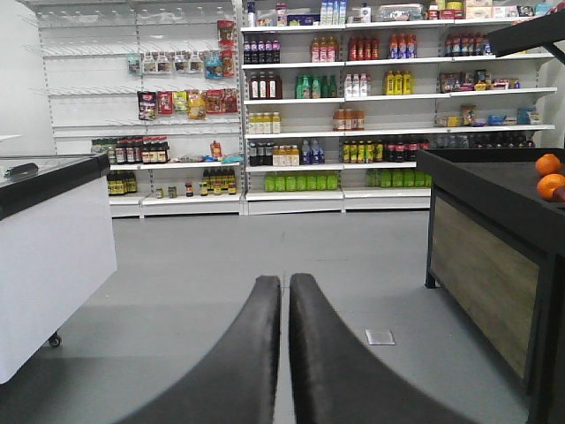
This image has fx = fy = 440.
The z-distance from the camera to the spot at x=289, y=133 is 387 centimeters.
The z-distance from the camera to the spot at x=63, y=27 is 395 centimeters.
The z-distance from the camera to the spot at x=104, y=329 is 206 centimeters.
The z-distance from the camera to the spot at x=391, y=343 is 186 centimeters.
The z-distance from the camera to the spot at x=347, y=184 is 414 centimeters.
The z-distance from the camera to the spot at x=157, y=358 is 180 centimeters.
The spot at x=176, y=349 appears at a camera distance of 186 centimeters.
